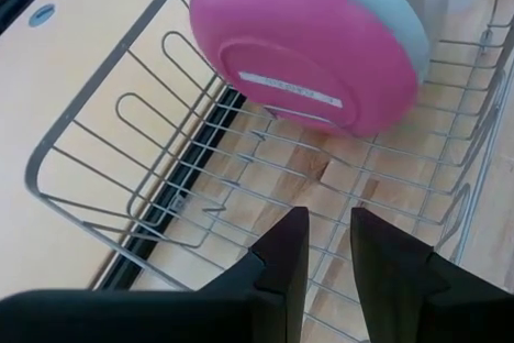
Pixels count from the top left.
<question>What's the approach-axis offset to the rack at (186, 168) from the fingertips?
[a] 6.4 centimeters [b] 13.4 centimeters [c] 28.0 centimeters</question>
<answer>c</answer>
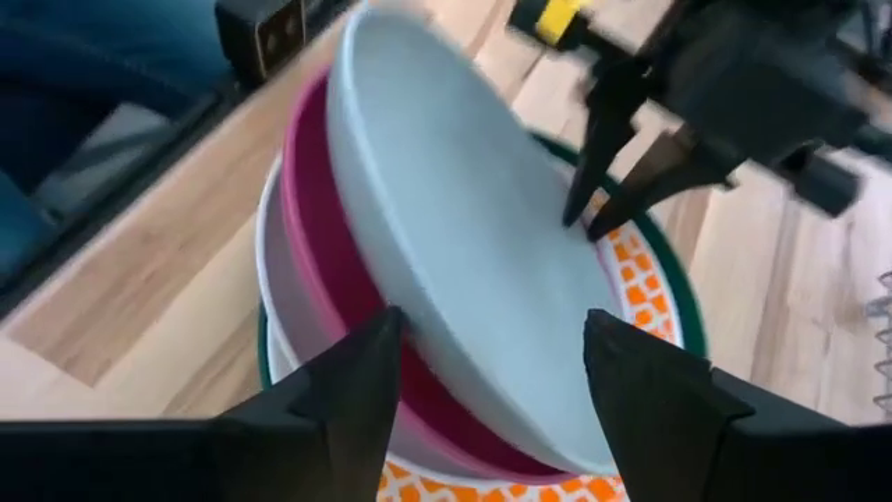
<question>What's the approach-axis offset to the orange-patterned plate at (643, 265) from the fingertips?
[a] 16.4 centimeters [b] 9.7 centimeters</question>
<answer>a</answer>
